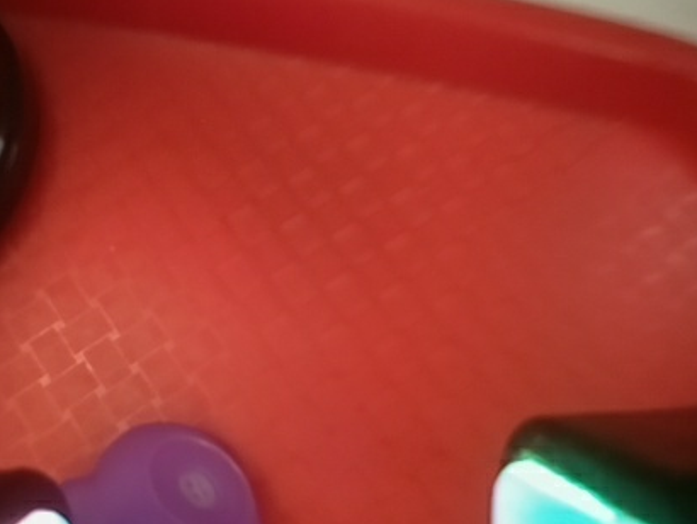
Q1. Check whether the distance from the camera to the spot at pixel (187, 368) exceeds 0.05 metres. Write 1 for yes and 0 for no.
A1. 1

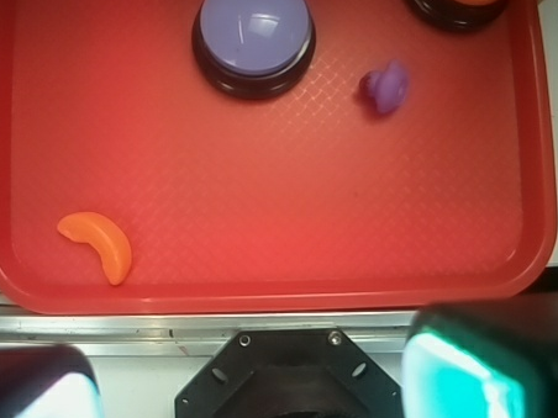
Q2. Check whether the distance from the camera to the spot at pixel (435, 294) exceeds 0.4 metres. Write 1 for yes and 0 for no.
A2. 0

